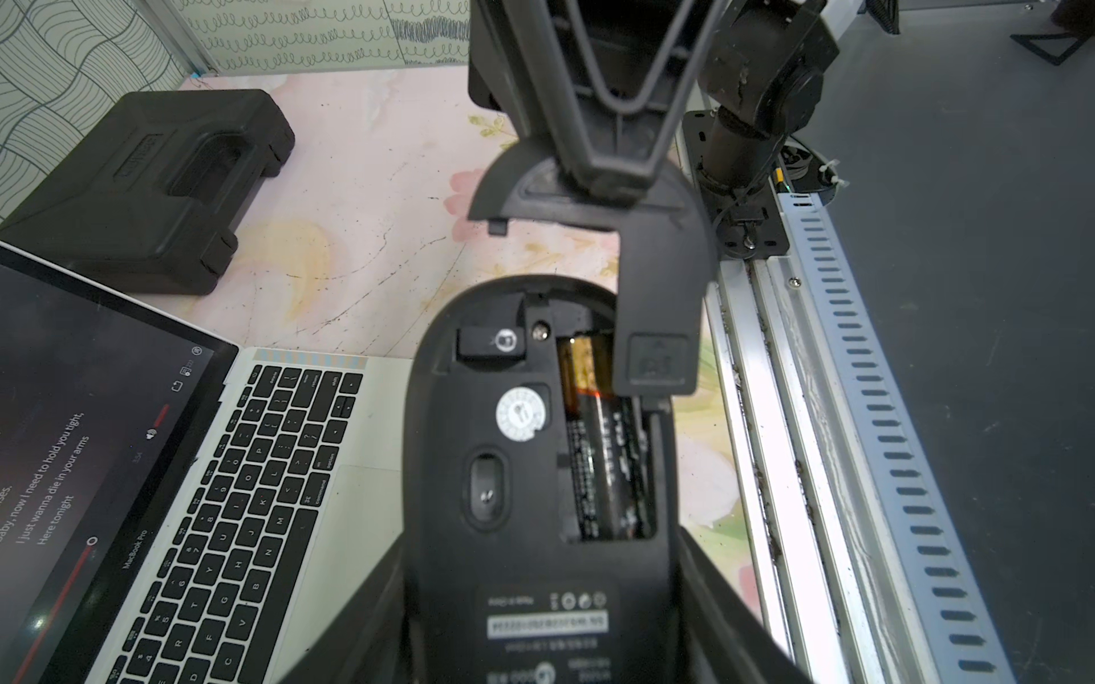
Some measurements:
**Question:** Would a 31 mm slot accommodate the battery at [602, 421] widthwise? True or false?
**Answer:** True.

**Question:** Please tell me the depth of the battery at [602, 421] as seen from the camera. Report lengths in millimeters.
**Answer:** 84 mm.

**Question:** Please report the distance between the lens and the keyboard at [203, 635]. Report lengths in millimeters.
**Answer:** 247 mm.

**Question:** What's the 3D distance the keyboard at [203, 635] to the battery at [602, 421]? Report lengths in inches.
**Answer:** 12.9 in.

